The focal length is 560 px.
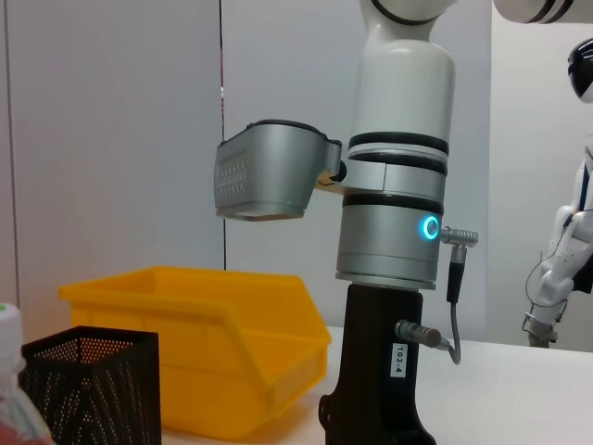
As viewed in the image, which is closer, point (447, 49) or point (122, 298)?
point (122, 298)

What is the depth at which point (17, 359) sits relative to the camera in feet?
0.597

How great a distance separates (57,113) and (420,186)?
1.375 feet

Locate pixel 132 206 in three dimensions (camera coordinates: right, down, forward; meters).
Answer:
(-0.196, -0.023, 0.700)

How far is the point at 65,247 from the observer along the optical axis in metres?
0.603

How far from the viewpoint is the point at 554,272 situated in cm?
182.6

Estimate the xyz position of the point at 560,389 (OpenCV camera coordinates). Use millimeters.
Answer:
(282, 173, 597)

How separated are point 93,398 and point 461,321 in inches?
23.09

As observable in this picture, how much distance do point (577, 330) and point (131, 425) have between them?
2.408 m

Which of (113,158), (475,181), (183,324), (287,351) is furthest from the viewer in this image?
(475,181)

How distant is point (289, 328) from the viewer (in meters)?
0.572

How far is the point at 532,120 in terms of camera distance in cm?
232.0

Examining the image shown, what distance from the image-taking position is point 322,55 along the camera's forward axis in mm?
843

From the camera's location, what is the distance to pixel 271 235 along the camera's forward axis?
889 mm

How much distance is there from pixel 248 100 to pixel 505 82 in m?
1.787

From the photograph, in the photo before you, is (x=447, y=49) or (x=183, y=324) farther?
(x=447, y=49)

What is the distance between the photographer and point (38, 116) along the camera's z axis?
1.856 ft

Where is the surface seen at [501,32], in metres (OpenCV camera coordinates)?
(0.867, -0.790, 2.341)

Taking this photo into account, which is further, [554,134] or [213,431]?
[554,134]

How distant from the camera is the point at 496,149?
2.374 meters

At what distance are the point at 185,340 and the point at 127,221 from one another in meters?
0.268

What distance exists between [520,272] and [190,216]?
6.292 ft

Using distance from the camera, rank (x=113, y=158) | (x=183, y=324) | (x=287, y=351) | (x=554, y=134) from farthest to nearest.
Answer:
(x=554, y=134) > (x=113, y=158) > (x=287, y=351) > (x=183, y=324)
